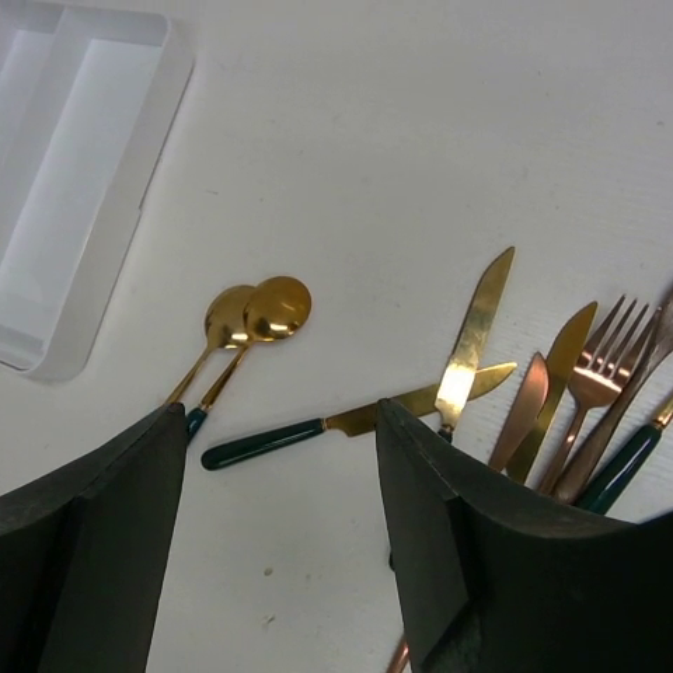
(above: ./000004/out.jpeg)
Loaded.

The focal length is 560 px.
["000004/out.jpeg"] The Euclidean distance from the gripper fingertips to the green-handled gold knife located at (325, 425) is 7 inches.
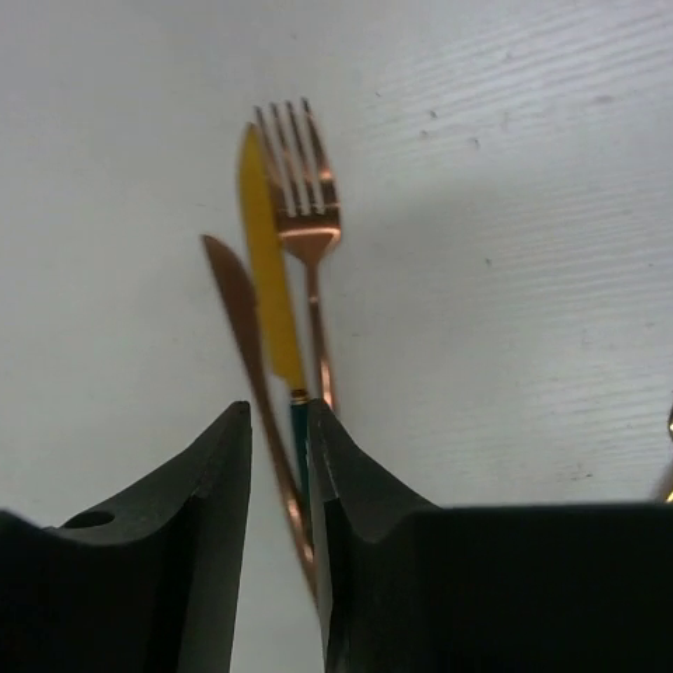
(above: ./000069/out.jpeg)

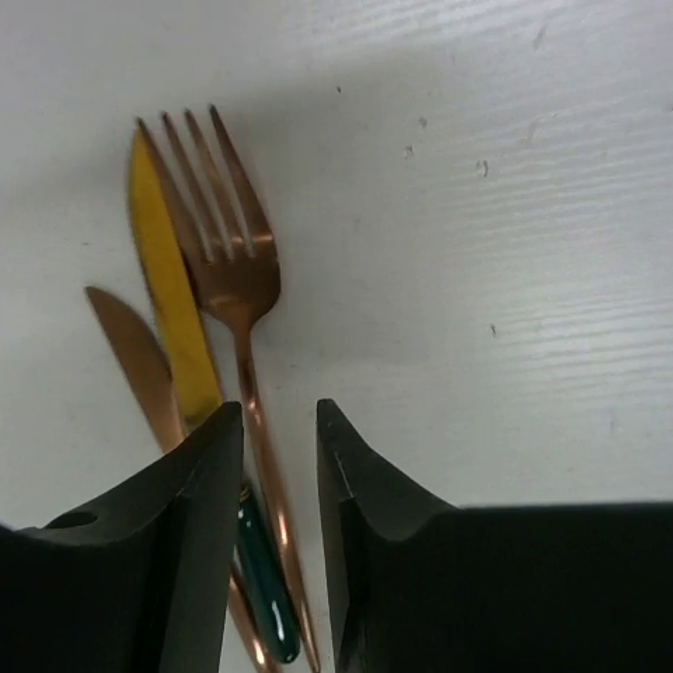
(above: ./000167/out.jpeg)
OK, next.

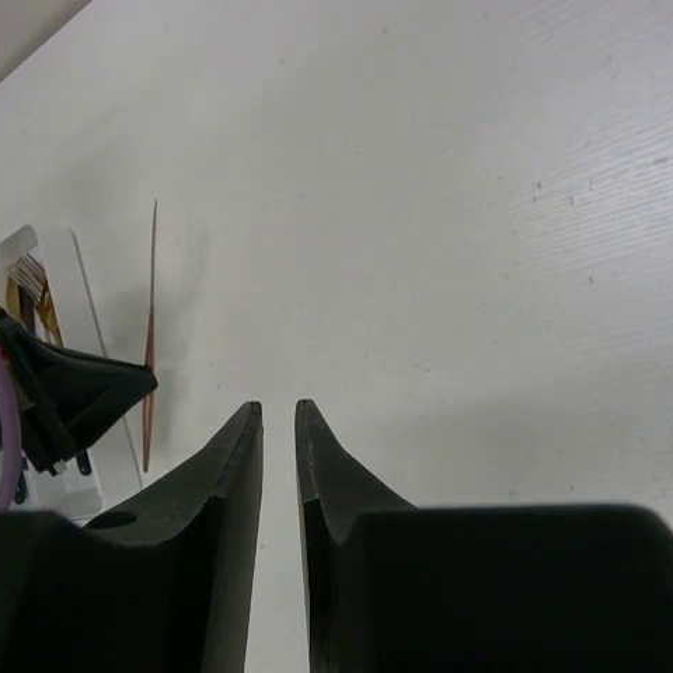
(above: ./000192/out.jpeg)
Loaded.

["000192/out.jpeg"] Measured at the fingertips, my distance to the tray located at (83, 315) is 15 inches.
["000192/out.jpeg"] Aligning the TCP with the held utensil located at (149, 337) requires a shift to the left.
